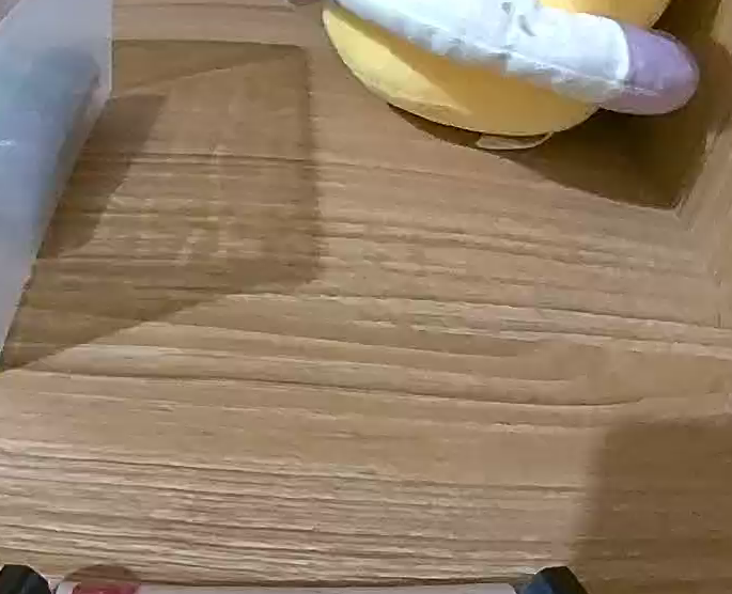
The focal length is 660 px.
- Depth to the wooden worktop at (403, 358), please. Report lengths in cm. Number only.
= 16.7
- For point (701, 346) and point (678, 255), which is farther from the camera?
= point (678, 255)
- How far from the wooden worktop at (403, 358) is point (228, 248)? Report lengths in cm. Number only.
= 6.1
